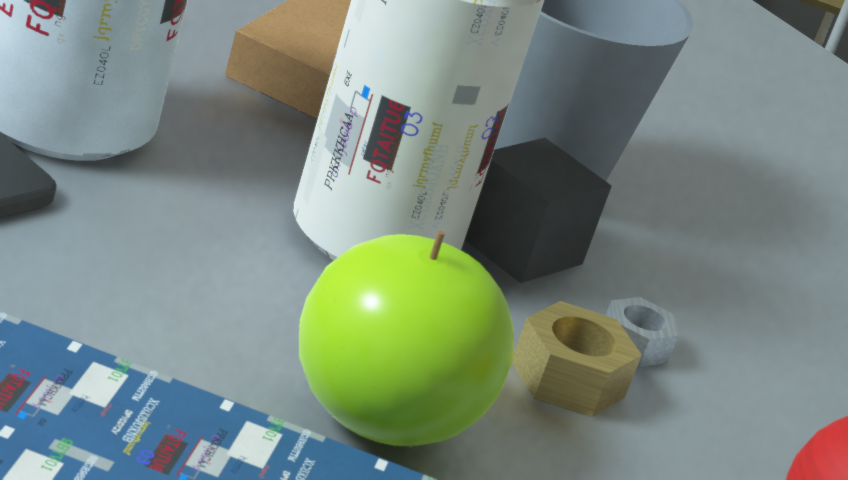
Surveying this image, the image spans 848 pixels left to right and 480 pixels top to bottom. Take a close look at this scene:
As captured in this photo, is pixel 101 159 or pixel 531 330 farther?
pixel 101 159

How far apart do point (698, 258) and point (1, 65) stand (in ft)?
0.986

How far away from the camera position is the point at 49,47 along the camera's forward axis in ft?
2.550

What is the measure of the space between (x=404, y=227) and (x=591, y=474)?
4.78 inches

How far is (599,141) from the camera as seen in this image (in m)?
0.865

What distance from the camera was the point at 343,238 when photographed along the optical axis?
0.786m

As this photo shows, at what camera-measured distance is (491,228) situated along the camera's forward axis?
82.8cm

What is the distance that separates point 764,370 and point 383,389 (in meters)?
0.208

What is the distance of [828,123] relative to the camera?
3.405 ft

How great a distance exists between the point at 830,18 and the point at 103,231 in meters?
1.319

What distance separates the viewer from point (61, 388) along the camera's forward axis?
663 millimetres

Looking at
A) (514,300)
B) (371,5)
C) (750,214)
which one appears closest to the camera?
(371,5)

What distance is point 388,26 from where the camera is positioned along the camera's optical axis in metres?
0.745

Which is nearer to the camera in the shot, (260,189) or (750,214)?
(260,189)

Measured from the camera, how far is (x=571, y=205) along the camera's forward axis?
817mm

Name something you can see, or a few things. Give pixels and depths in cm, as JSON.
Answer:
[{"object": "block", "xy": [536, 210], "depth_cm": 80.9}]

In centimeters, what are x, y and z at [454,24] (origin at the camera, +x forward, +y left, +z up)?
(73.7, -1.1, 7.6)

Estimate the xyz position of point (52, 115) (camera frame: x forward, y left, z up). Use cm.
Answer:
(79.1, 14.1, 4.7)
